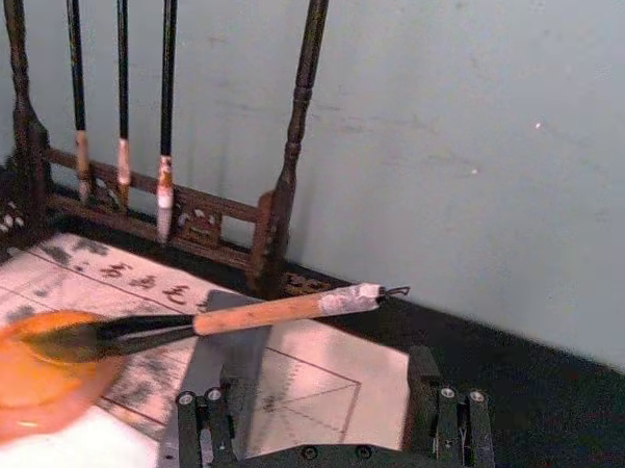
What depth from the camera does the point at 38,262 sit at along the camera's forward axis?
393mm

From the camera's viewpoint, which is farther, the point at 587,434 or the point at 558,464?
the point at 587,434

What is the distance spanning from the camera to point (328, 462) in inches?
3.94

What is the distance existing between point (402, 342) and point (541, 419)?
0.406ft

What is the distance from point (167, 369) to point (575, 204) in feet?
1.227

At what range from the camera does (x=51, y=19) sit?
17.99 inches

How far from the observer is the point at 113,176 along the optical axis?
1.161ft

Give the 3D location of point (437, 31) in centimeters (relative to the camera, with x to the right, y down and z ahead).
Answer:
(10.6, -17.3, 34.6)

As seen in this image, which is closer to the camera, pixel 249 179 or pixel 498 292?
pixel 498 292

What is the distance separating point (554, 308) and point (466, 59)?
0.848ft

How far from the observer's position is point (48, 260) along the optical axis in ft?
1.307

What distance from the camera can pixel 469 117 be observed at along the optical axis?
365 mm

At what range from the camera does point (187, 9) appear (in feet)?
1.332

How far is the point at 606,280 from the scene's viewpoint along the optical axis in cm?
38.5

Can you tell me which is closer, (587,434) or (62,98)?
(587,434)

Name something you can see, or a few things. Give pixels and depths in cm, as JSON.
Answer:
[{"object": "brush", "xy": [261, 313], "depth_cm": 23.6}]

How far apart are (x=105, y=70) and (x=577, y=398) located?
0.586m

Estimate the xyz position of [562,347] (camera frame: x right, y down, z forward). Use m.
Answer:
(0.259, 0.118, 0.425)
